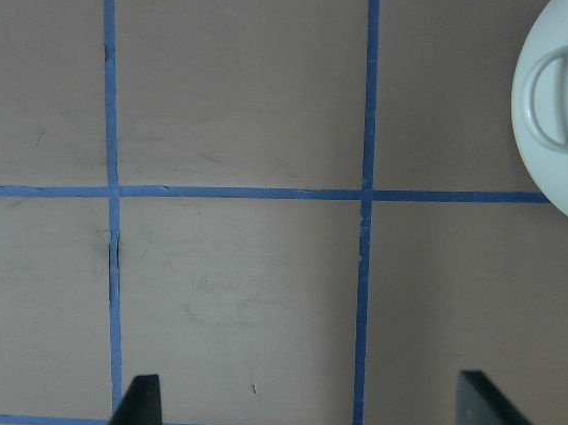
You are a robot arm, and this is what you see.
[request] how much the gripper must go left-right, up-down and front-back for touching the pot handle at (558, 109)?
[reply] 18.2 centimeters right, 10.7 centimeters up, 17.4 centimeters forward
